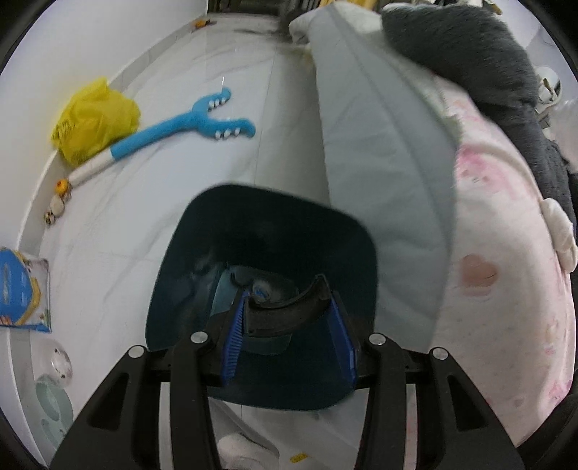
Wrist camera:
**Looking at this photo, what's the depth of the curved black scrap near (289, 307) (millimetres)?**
Approximately 117 millimetres

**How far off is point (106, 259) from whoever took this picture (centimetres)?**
Approximately 41.6 centimetres

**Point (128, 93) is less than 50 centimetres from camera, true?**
No

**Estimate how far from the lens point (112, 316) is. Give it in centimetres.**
Approximately 37.5 centimetres

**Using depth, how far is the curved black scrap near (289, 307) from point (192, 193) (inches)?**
Approximately 19.7 inches

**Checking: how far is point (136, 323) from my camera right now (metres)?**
Approximately 0.388 metres

